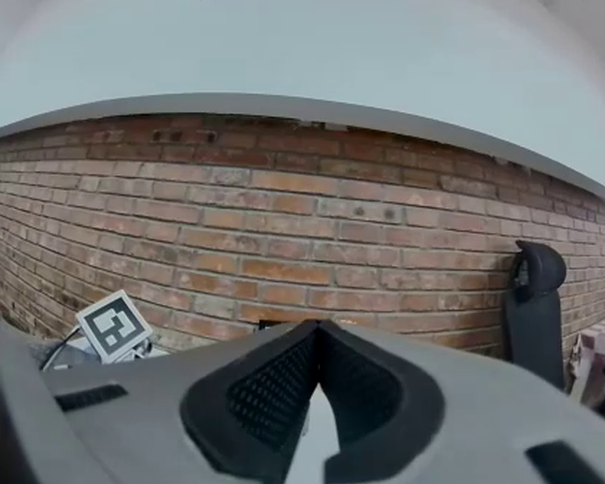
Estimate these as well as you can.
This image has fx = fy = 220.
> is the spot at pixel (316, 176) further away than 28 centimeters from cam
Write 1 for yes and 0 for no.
1
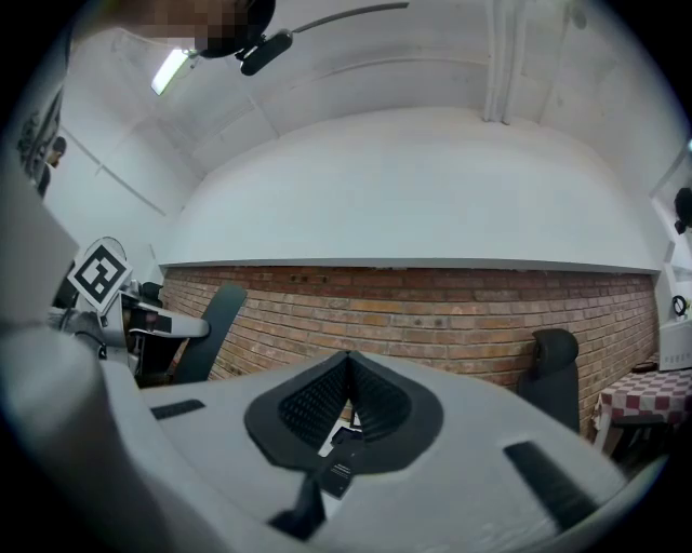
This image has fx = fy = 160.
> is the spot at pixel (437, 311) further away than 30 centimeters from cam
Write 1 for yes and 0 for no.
1
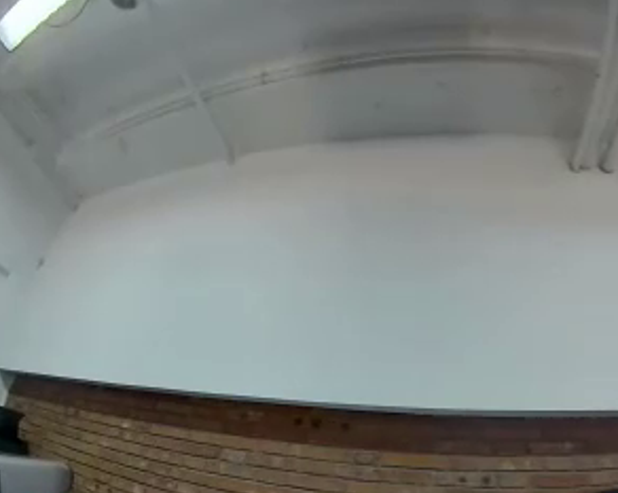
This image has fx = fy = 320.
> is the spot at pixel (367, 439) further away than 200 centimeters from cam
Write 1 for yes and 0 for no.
0
